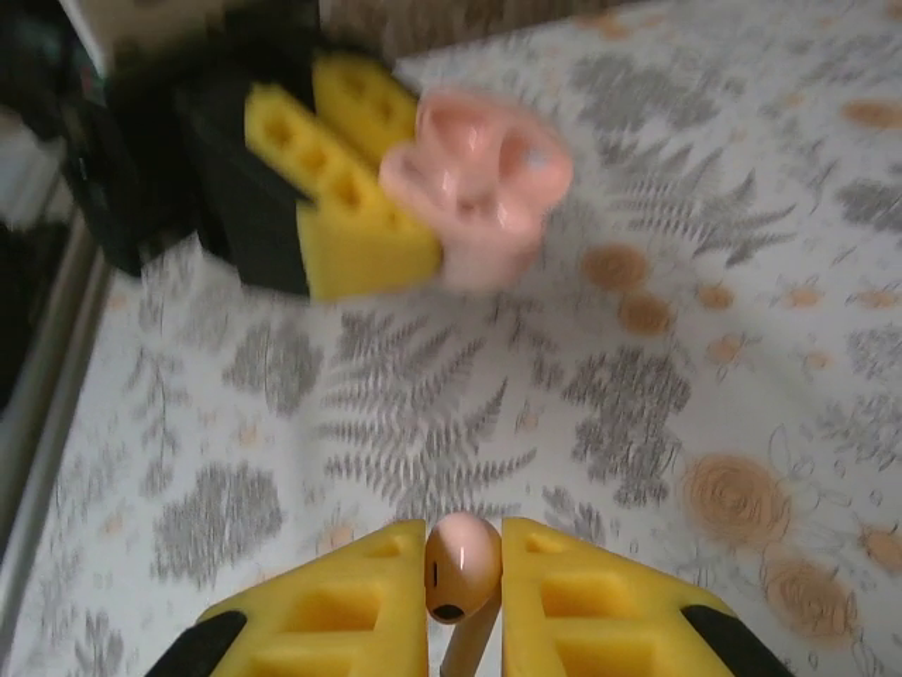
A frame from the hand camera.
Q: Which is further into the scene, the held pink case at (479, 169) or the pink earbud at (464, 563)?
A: Of the held pink case at (479, 169) and the pink earbud at (464, 563), the one sitting further away is the held pink case.
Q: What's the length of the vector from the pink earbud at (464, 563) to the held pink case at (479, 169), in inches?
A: The vector from the pink earbud at (464, 563) to the held pink case at (479, 169) has a length of 4.1in.
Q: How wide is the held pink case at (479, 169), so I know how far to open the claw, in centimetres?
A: To fit around the held pink case at (479, 169), the fingers should spread 4.6cm.
